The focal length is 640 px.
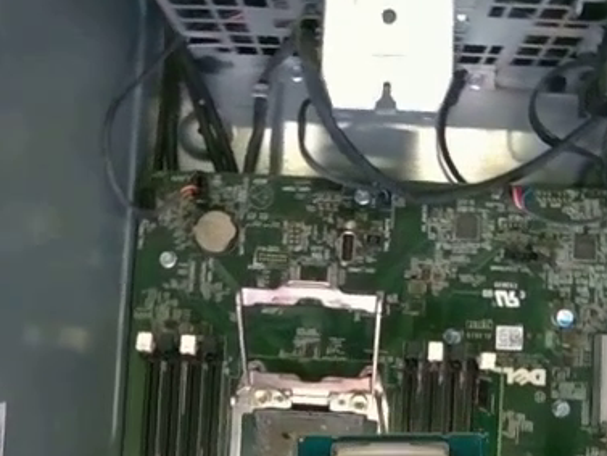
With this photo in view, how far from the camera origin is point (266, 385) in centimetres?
29.9

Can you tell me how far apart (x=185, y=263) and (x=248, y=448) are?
95 mm

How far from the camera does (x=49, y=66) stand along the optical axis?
233mm

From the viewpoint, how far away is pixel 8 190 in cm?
21.0

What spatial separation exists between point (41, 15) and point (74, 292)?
0.10 m

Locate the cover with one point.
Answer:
[311, 298]

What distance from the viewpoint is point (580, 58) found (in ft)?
0.98

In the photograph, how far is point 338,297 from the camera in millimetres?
264

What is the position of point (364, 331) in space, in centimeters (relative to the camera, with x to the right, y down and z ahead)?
(3.0, 5.0, 30.7)

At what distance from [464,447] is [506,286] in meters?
0.16

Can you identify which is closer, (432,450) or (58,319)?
(432,450)

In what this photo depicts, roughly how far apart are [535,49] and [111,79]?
19.6cm

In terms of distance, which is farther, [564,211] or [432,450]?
[564,211]

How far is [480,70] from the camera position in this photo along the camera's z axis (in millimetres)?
328

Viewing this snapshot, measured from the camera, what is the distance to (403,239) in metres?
0.31

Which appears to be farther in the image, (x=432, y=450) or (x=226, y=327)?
(x=226, y=327)

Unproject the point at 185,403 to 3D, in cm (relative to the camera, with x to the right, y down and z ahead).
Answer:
(-5.6, 8.4, 30.7)

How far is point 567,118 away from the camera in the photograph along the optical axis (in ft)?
1.07
